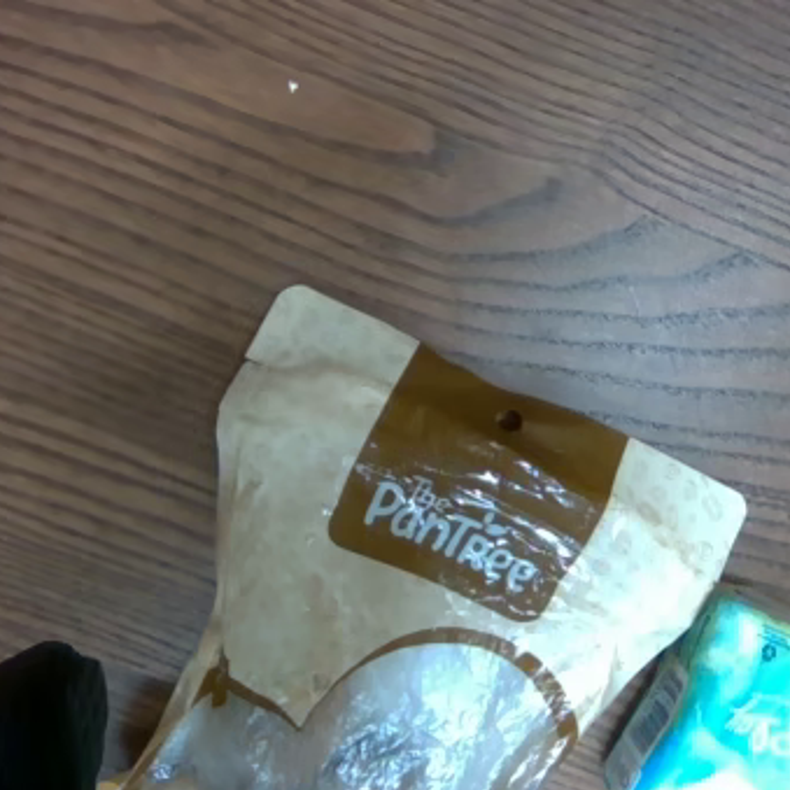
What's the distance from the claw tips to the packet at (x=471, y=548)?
About 12.3 cm from the packet at (x=471, y=548).

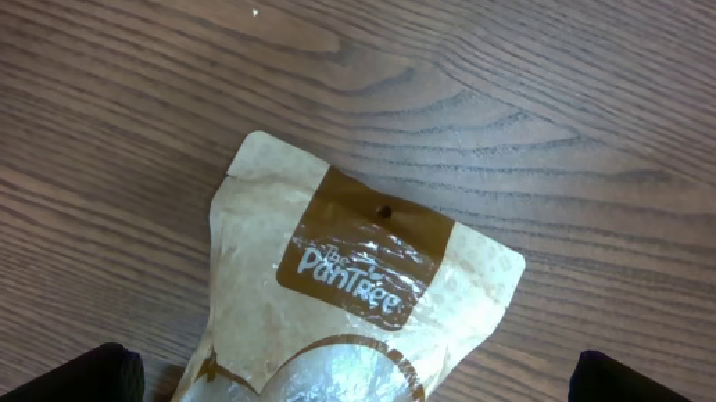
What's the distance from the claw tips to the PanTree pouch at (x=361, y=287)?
About 12.2 cm from the PanTree pouch at (x=361, y=287).

